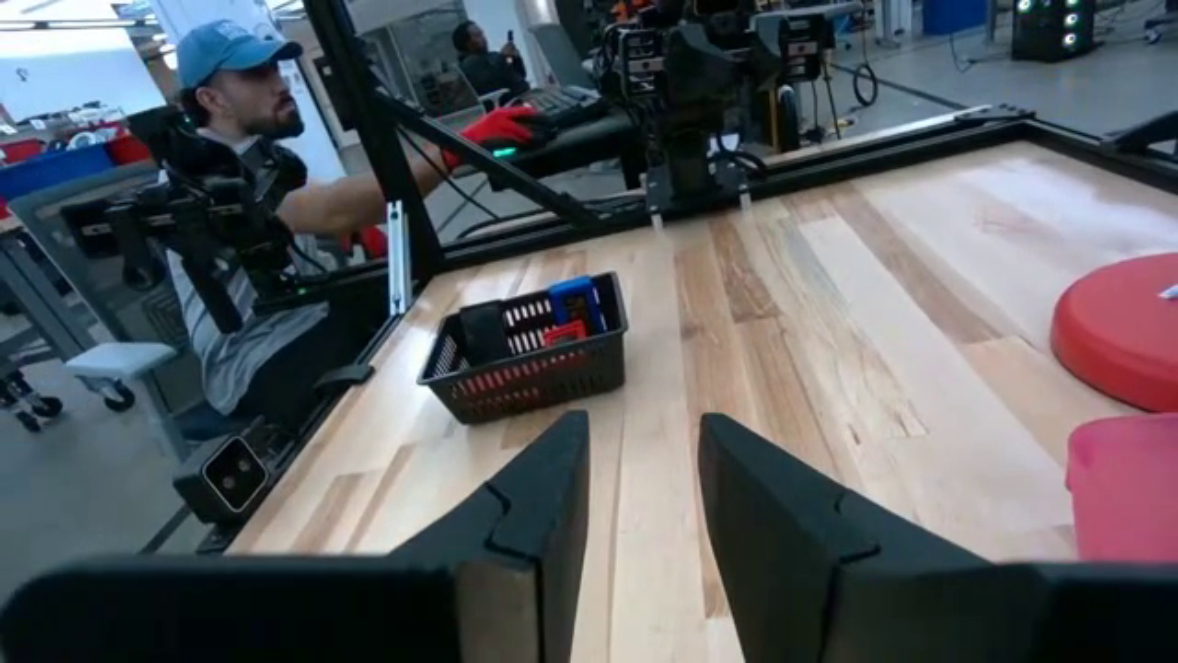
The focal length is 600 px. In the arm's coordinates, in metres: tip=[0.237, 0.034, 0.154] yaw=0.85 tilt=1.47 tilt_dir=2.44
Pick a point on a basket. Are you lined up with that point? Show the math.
Basket: at (545, 376)
Where the gripper would land, going straight down: below the image
Error right in the image ≈ -0.079 m
Error up in the image ≈ 0.282 m
Image right, in the arm's axes = (cos(yaw), sin(yaw)) = (cos(0.85), sin(0.85)) = (0.660, 0.751)
Image up, in the arm's axes = (-sin(yaw), cos(yaw)) = (-0.751, 0.660)
Move = error right * image right + error up * image up = -0.079 * (0.660, 0.751) + 0.282 * (-0.751, 0.660) = (-0.264, 0.127) m
Target = tip + move = (0.237, 0.034) + (-0.264, 0.127) = (-0.027, 0.161) m
Distance to move = sqrt((-0.264)^2 + 0.127^2) = 0.293 m
Lined up (within 0.02 m)? 0.293 >= 0.02, so no
